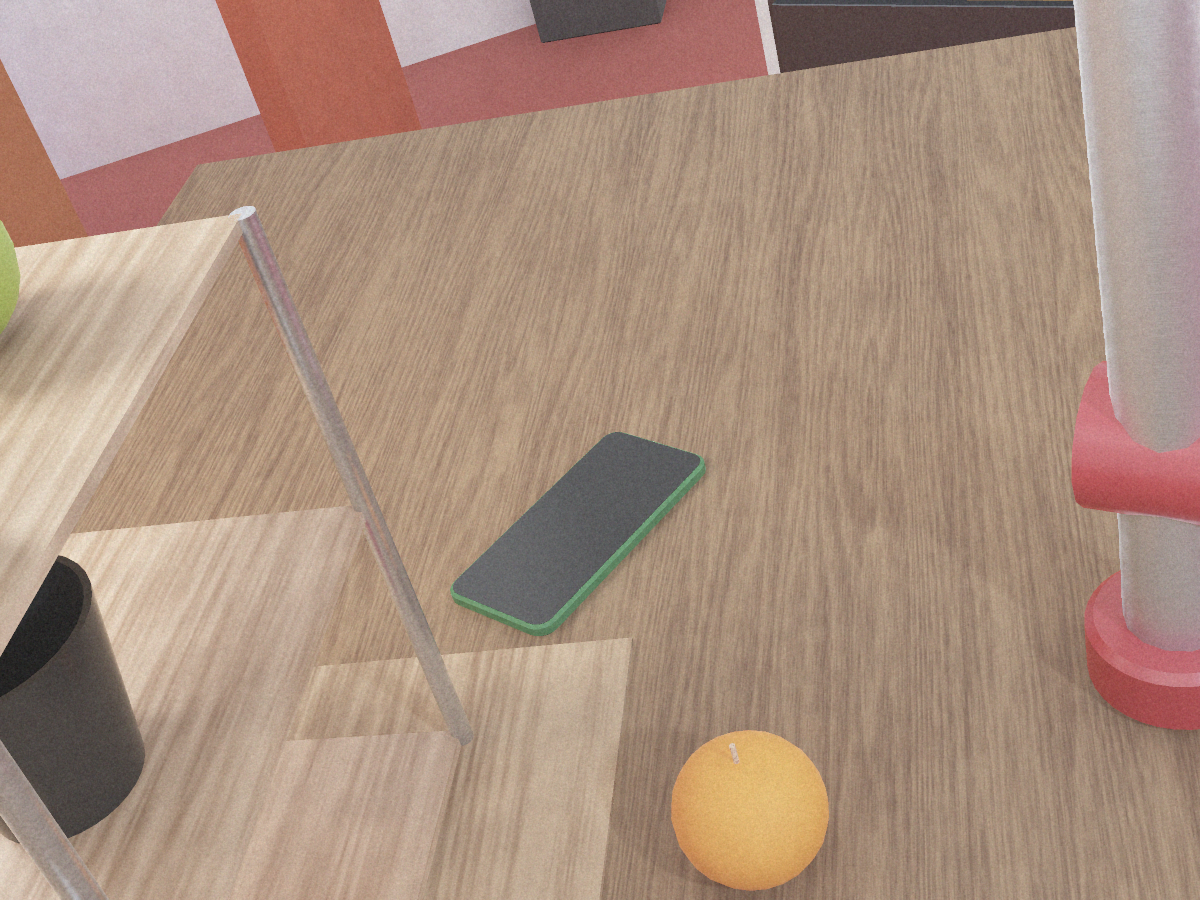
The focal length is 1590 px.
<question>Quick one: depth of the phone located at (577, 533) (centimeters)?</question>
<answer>The phone located at (577, 533) sits about 88.1cm away.</answer>
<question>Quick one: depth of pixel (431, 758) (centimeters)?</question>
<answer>Pixel (431, 758) sits about 77.3cm away.</answer>
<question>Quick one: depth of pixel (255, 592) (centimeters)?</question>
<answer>Pixel (255, 592) sits about 66.5cm away.</answer>
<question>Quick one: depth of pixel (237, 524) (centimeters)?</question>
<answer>Pixel (237, 524) sits about 70.6cm away.</answer>
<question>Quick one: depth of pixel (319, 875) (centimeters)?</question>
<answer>Pixel (319, 875) sits about 73.2cm away.</answer>
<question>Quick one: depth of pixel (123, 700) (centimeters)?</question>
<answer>Pixel (123, 700) sits about 58.1cm away.</answer>
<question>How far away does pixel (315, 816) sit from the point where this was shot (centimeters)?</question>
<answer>About 76.1cm.</answer>
